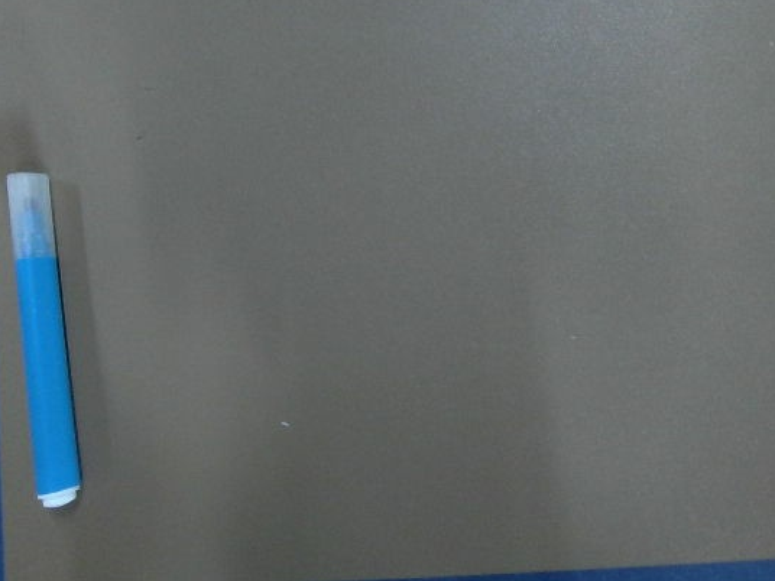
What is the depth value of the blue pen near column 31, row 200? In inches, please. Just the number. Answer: 10.7
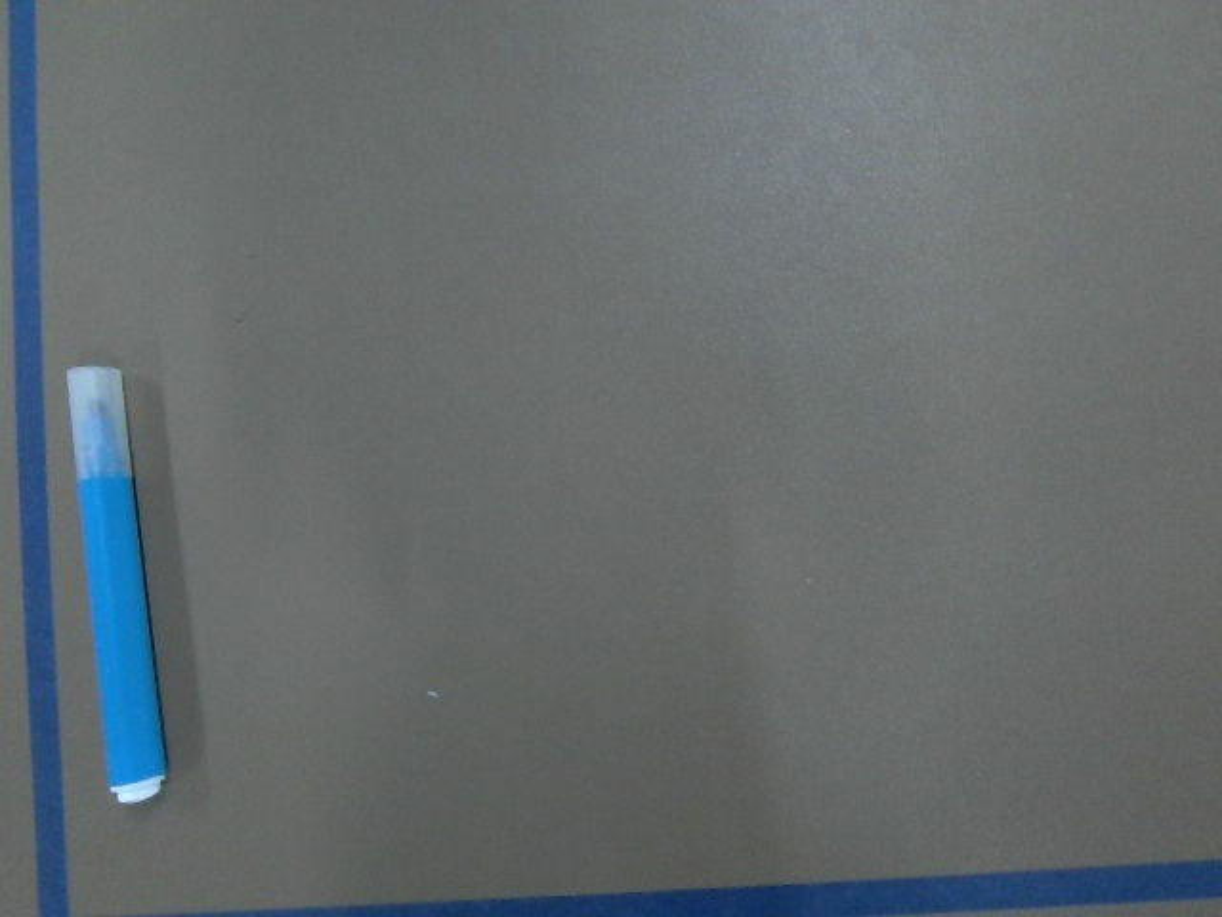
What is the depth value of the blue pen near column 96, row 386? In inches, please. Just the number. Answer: 10.8
